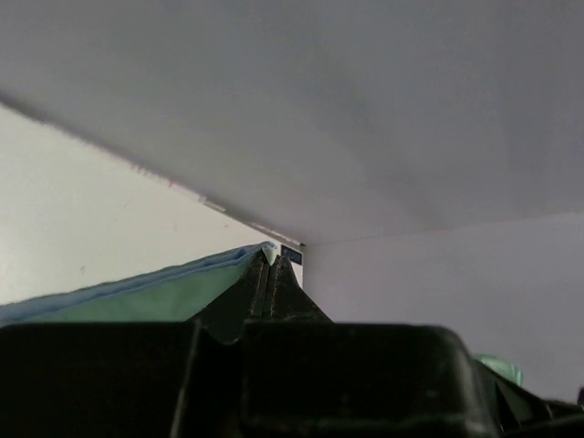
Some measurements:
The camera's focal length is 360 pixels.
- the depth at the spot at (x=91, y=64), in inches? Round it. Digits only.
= 15
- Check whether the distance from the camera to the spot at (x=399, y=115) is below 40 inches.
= yep
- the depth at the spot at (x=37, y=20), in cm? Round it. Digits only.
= 32
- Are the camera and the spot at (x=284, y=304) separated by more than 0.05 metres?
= yep
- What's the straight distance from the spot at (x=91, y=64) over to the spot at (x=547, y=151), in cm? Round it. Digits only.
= 59
